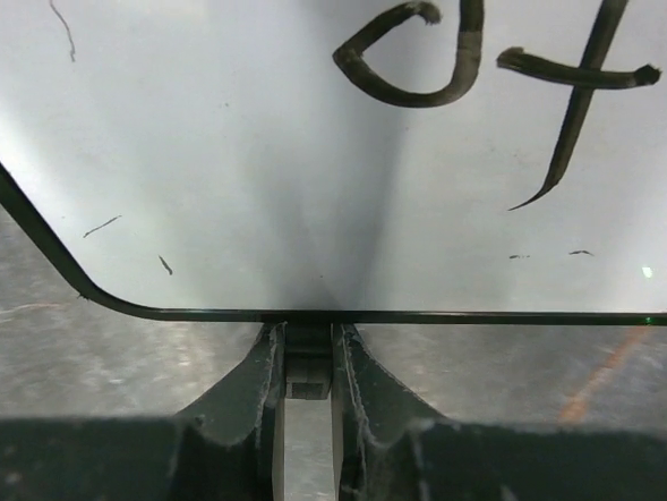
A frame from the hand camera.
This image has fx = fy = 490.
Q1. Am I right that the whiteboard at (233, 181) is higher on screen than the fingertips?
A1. Yes.

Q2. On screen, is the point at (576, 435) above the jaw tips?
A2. No.

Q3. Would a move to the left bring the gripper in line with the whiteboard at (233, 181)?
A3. Yes.

